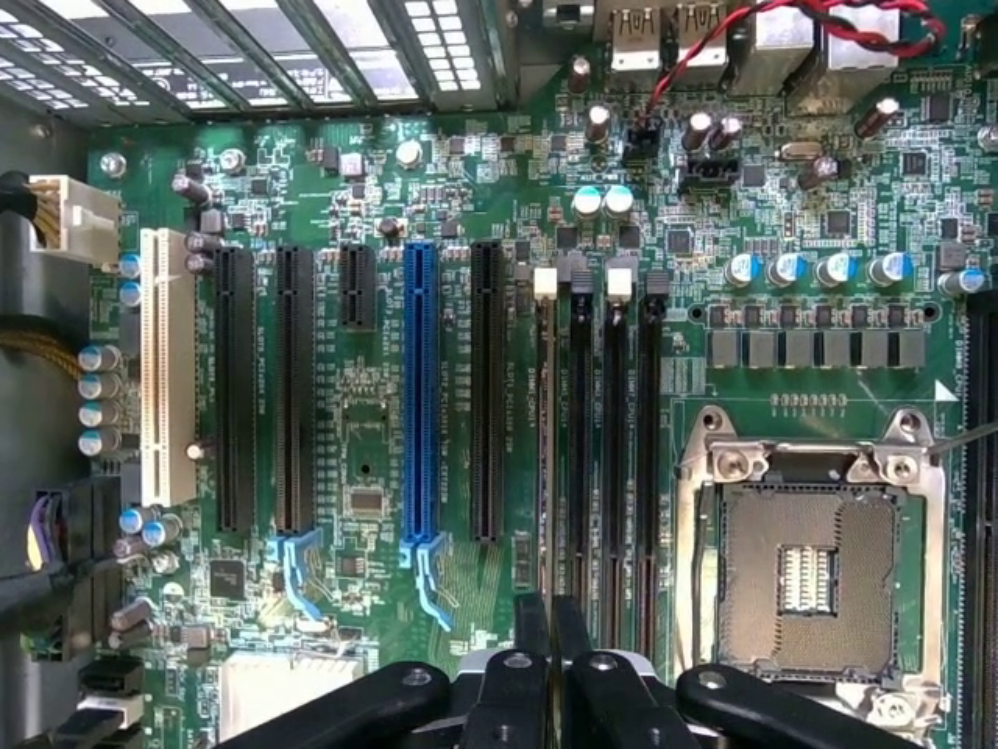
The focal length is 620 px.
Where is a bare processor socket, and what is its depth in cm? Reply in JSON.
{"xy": [802, 570], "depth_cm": 18.3}
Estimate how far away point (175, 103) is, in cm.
19.0
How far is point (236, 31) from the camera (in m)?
0.15
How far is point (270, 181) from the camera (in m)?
0.20
